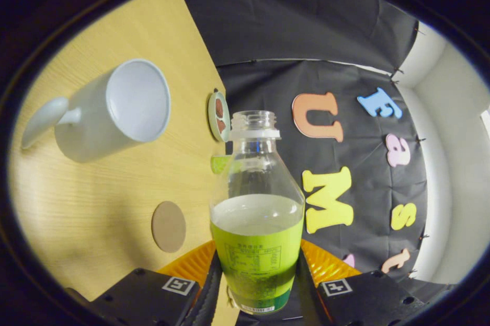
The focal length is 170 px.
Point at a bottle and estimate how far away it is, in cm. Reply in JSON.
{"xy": [258, 200], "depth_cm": 9.5}
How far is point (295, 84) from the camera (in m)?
0.837
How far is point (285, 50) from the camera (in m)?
0.753
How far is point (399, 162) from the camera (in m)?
0.831
